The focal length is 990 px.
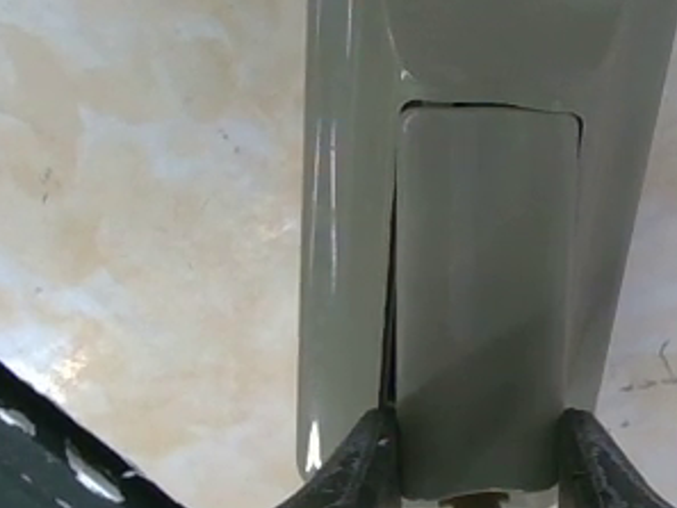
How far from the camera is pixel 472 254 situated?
132mm

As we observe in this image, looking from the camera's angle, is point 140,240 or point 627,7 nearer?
point 627,7

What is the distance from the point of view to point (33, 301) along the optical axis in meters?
0.172

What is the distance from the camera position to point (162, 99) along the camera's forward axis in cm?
15.3

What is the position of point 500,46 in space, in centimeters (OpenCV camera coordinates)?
(2.0, -2.6, 12.2)

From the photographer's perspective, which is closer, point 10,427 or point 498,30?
point 498,30

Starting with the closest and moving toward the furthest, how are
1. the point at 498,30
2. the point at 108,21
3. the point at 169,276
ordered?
the point at 498,30, the point at 108,21, the point at 169,276

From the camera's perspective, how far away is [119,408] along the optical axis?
0.602 ft

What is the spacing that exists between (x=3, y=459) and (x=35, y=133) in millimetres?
65

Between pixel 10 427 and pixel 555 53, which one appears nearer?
pixel 555 53

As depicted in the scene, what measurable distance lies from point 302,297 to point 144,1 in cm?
5.3

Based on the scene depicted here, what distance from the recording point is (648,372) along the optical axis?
0.175 m

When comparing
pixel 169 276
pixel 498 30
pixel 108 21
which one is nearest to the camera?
pixel 498 30

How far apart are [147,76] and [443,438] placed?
0.068 metres

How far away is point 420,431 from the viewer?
0.139m

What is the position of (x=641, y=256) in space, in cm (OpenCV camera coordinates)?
(5.2, 0.0, 16.2)

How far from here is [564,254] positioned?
132 mm

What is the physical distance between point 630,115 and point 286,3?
51 mm

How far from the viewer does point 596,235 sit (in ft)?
0.452

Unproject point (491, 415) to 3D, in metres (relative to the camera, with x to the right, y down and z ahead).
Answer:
(0.022, 0.023, 0.137)

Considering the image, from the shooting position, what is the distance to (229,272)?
6.61 inches

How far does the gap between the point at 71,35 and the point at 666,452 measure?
128 millimetres
